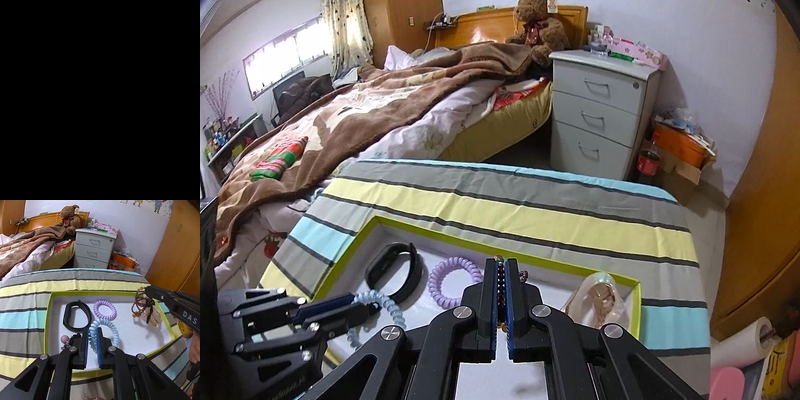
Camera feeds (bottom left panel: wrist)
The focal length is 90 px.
Of the spot at pixel column 106, row 257 and the striped cloth at column 16, row 317, the shallower in depth is the striped cloth at column 16, row 317.
Of the spot at pixel column 32, row 264 and the tray at column 47, row 317, the shallower in depth is the tray at column 47, row 317.
Of the spot at pixel column 52, row 373 and the spot at pixel column 89, row 293, the shallower in depth is the spot at pixel column 52, row 373.
Of the spot at pixel column 100, row 344 and the spot at pixel column 79, row 246, the shallower in depth is the spot at pixel column 100, row 344.
The straight-line distance between the tray at column 47, row 317 and the spot at pixel column 100, row 344 is 11 cm.
The estimated distance from the spot at pixel column 106, row 257 to the striped cloth at column 16, row 317 is 92 cm.
The distance separating the spot at pixel column 89, row 293 and the spot at pixel column 10, row 315 is roughly 19 cm.
